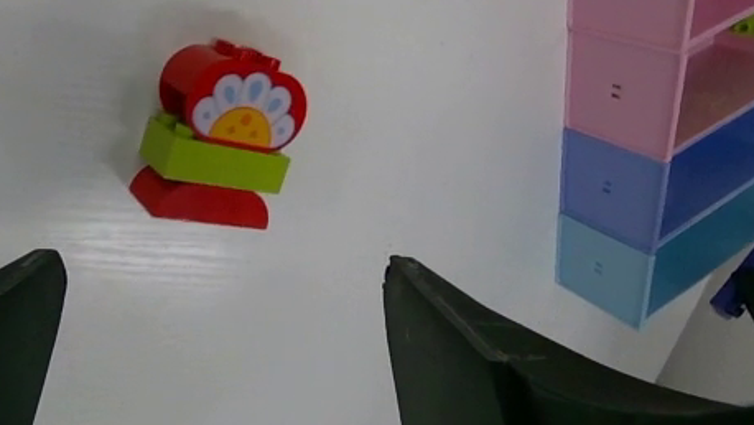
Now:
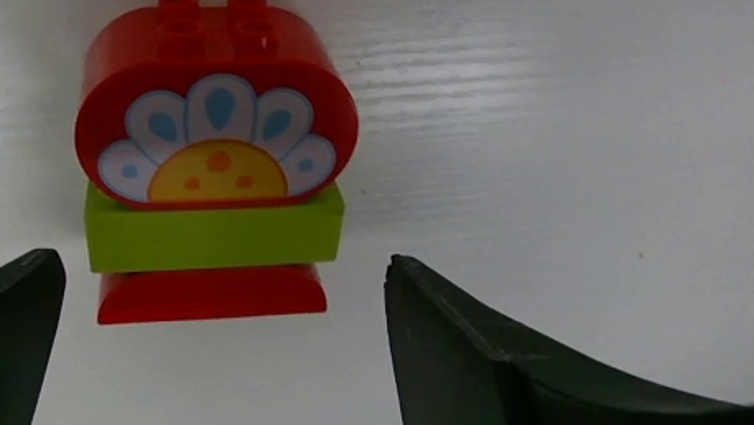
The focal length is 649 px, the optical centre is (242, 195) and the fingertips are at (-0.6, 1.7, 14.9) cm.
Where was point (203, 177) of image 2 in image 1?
[237, 126]
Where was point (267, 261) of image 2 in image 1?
[248, 187]
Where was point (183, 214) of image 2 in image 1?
[221, 147]
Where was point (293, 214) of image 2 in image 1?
[268, 159]
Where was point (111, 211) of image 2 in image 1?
[188, 139]
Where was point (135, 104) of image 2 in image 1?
[222, 79]
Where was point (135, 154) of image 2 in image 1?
[212, 106]
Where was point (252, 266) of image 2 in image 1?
[239, 190]
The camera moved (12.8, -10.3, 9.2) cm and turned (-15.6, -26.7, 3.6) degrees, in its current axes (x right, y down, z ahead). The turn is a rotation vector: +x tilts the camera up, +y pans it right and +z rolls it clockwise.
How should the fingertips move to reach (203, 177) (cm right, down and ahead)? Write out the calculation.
Match in image 1: (237, 126)
Lens distortion: small
Without the rotation = (237, 126) rotated by (15.6, 26.7, -3.6) degrees = (565, -97)
Disparity in x = 565 - 203 = 362 px
Pixels from centre = 565 - 242 = 323 px
Depth = (focal length * move right - pixels from centre * move ahead) / disparity = (649 * 12.8 - 323 * 9.2) / 362 = (8307.2 - 2971.6) / 362 = 5335.6 / 362 = 14.7 cm
Right of the camera = (x - centre x) * depth / focal length = (203 - 242) * 14.7 / 649 = -0.9 cm
Down from the camera = (y - centre y) * depth / focal length = (177 - 195) * 14.7 / 649 = -0.4 cm
Offset = (right, down, depth) - fingertips = (-0.9, -0.4, 14.7) - (-0.6, 1.7, 14.9) = (-0.3, -2.1, -0.2) cm
Between the fingers? no
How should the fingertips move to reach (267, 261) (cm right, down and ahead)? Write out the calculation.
Match in image 1: (248, 187)
Lens distortion: small
Without the rotation = (248, 187) rotated by (15.6, 26.7, -3.6) degrees = (579, -23)
Disparity in x = 579 - 267 = 312 px
Pixels from centre = 579 - 242 = 337 px
Depth = (focal length * move right - pixels from centre * move ahead) / disparity = (649 * 12.8 - 337 * 9.2) / 312 = (8307.2 - 3100.4) / 312 = 5206.8 / 312 = 16.7 cm
Right of the camera = (x - centre x) * depth / focal length = (267 - 242) * 16.7 / 649 = 0.6 cm
Down from the camera = (y - centre y) * depth / focal length = (261 - 195) * 16.7 / 649 = 1.7 cm
Offset = (right, down, depth) - fingertips = (0.6, 1.7, 16.7) - (-0.6, 1.7, 14.9) = (1.2, 0.0, 1.8) cm
Between the fingers? maybe
